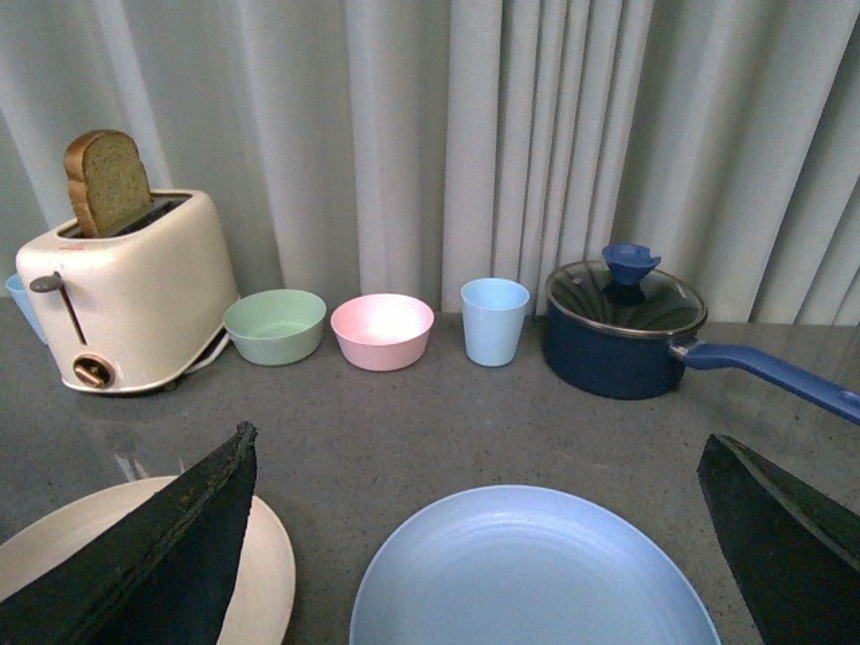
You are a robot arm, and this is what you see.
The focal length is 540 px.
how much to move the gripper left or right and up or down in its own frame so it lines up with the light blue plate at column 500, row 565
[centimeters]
Right 4.1 cm; down 26.7 cm
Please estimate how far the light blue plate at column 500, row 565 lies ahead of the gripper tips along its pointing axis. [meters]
0.169 m
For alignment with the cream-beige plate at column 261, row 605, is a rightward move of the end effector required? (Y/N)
N
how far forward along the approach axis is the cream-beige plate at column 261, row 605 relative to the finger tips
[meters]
0.129 m
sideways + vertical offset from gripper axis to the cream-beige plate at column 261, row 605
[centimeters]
Left 11.6 cm; down 25.3 cm
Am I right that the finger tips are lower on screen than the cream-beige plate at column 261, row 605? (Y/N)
N
